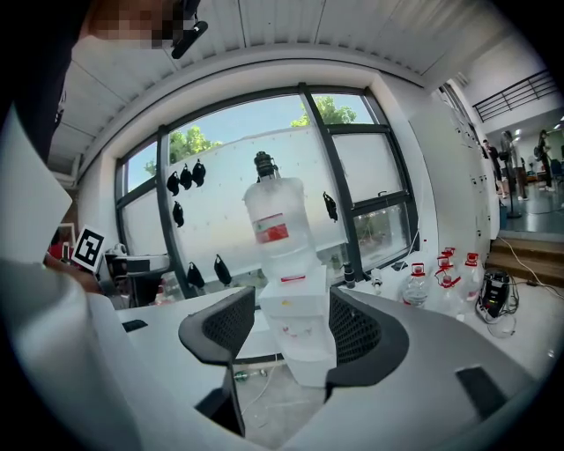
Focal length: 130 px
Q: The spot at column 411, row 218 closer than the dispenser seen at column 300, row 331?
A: nope
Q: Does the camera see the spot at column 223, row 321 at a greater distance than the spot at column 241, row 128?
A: nope
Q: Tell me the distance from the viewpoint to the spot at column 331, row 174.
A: 115.4 centimetres, roughly.
